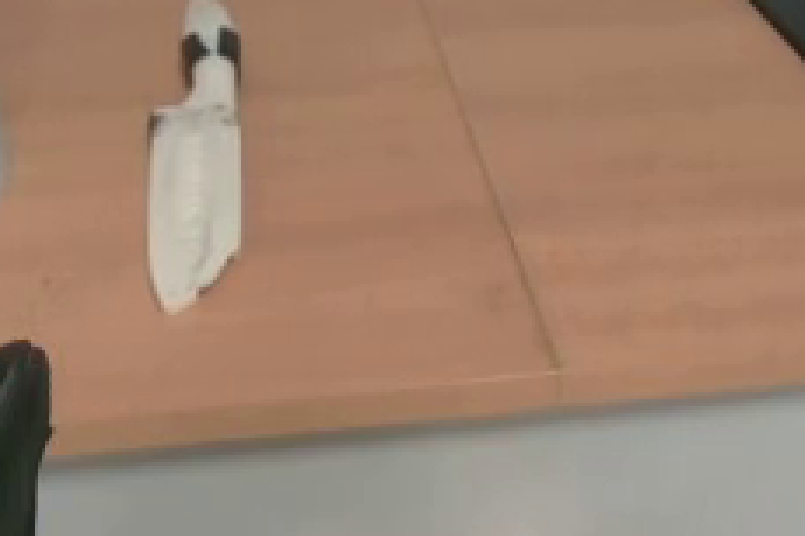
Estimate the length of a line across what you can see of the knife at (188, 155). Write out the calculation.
Real span ≈ 3.6 cm
Endpoints: (148, 155), (243, 155)
Span in the image = 243 - 148 = 95 px
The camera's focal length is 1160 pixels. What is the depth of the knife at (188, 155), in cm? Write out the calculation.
Distance from the camera = focal length * real span / span in the image = 1160 * 3.6 / 95 = 44.0 cm
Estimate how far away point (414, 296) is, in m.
0.389
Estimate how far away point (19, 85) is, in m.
0.510
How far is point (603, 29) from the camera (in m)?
0.540
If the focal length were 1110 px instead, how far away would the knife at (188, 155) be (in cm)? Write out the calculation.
Distance from the camera = focal length * real span / span in the image = 1110 * 3.6 / 95 = 42.1 cm
